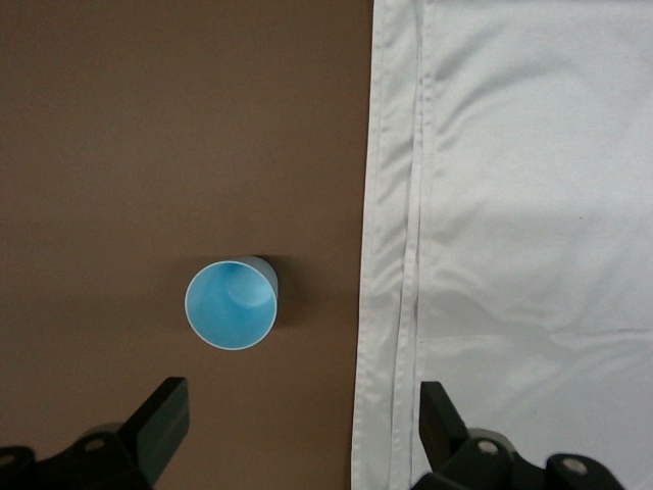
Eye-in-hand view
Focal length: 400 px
The cup: which way does the folded cloth at 532,256 have to move to get there, right or left? -> Left
Should the gripper move down or up in the image to line up with the folded cloth at 532,256? -> Up
Would going 100 mm forward take the gripper's fingertips beyond the folded cloth at 532,256? (yes/no) -> No
Hey, if I nudge the gripper 140 mm forward, are the fingertips going to end up short of the cup? (yes/no) -> Yes
